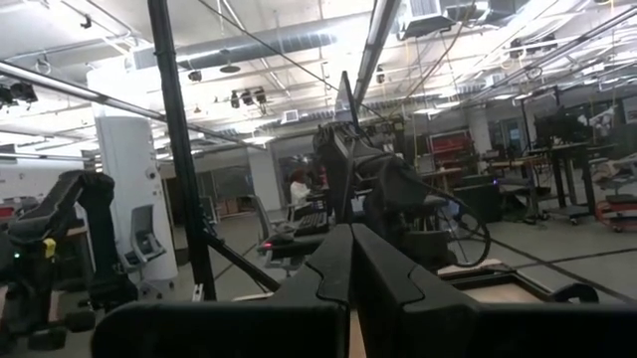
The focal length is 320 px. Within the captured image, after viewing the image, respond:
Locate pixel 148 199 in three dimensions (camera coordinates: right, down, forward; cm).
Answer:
(-185.8, 20.2, 350.4)

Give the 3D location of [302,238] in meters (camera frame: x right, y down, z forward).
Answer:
(-0.070, 0.233, 1.316)

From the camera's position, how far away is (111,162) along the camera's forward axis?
339.2cm

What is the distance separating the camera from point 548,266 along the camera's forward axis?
8.639ft

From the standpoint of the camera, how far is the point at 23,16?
106.51 inches

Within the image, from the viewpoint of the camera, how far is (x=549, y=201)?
12.998 feet

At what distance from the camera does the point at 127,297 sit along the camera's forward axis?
795 millimetres

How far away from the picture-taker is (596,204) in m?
3.487

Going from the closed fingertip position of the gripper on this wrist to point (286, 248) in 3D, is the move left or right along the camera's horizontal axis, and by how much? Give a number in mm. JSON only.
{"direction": "left", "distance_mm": 140}

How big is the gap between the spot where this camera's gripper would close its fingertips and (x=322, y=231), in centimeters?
126.4

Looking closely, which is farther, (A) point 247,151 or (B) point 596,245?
(A) point 247,151

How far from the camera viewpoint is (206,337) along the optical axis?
3.6 centimetres

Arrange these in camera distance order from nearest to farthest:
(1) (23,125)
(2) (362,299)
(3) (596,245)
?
(2) (362,299), (3) (596,245), (1) (23,125)

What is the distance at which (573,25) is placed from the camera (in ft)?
13.424

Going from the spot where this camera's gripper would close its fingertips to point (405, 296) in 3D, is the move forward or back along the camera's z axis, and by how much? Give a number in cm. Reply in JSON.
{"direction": "back", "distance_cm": 4.9}

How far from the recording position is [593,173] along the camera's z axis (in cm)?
358.4

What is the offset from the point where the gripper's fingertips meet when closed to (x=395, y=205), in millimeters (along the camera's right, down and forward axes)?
(92, 15, 327)

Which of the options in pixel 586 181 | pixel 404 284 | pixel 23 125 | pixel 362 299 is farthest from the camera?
pixel 23 125

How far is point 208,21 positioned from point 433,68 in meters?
3.116

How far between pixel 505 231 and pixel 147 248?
4.015 metres

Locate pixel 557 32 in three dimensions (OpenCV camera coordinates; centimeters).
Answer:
(317.0, -197.5, 424.5)

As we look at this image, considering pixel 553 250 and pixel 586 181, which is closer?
pixel 553 250

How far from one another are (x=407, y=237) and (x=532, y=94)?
5212 mm

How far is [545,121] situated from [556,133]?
180 millimetres

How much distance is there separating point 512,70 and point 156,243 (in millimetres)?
5242

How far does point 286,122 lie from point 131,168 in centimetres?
213.8

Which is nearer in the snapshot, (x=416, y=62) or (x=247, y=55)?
(x=247, y=55)
